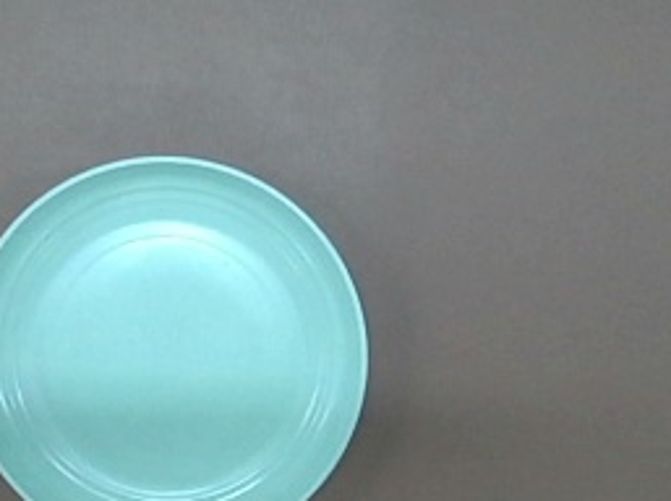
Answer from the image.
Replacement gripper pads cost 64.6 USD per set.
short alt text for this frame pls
Turquoise plate on a grey surface
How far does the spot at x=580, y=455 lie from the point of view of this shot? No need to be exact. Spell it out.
five hundred forty millimetres
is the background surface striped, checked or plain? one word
Plain
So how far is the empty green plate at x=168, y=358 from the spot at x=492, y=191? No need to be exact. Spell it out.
one hundred eighty-four millimetres
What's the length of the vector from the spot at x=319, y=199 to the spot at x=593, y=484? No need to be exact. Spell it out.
two hundred eight millimetres
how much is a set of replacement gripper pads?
A set of replacement gripper pads costs 64.6 USD.
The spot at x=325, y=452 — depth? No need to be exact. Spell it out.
four hundred ninety-nine millimetres
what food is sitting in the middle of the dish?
There's no food on it, the dish is empty.
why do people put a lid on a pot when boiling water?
A lid traps heat and steam so the water boils faster.
